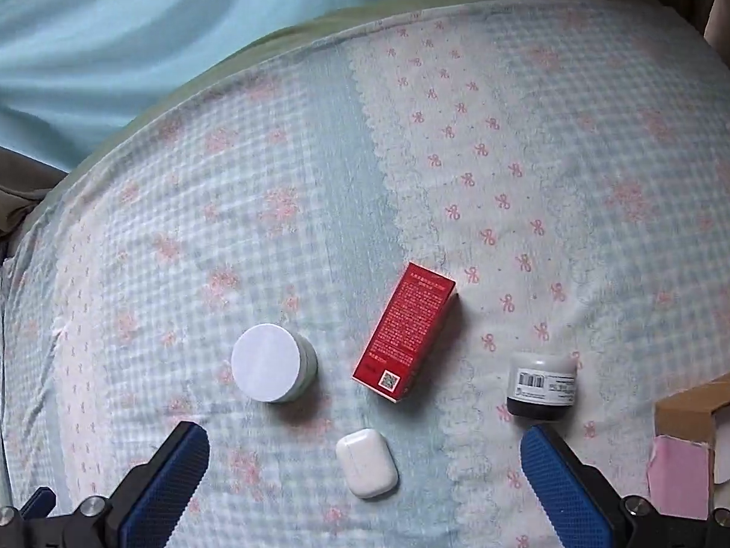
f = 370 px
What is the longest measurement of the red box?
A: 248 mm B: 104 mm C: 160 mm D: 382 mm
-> B: 104 mm
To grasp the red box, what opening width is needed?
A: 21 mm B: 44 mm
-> B: 44 mm
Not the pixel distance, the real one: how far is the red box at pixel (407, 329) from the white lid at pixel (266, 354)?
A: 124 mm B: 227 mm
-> A: 124 mm
